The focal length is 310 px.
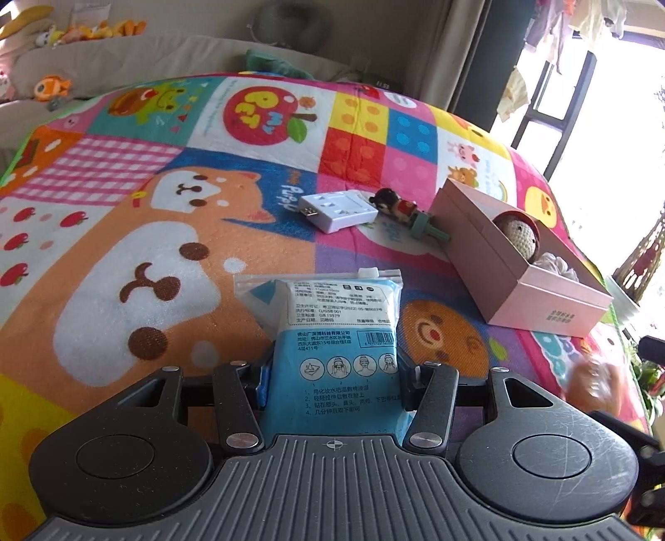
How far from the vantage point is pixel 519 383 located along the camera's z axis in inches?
3.10

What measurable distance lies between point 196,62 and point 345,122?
865 millimetres

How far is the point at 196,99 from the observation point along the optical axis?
402 mm

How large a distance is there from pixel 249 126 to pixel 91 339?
38.5 cm

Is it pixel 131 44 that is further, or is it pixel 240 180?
pixel 131 44

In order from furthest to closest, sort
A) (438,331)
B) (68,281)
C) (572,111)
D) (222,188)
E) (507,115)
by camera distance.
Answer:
(572,111), (507,115), (222,188), (438,331), (68,281)

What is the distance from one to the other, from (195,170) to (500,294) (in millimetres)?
346

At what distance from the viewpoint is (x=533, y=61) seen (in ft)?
7.44

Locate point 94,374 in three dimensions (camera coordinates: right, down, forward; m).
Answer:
(-0.117, 0.049, 0.113)

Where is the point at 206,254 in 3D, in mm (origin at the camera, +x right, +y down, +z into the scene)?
(-92, -15, 211)

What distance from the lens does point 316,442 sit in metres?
0.06

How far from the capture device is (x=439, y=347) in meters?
0.21

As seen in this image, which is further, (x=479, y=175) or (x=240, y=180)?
(x=479, y=175)

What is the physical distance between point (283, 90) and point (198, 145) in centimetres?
17.4

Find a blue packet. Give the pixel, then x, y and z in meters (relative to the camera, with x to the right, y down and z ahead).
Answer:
(344, 333), at (0.004, 0.023, 0.121)

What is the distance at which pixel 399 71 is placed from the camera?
42.85 inches

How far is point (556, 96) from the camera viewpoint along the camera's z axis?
2.05 m

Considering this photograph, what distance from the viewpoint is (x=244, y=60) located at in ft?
2.92
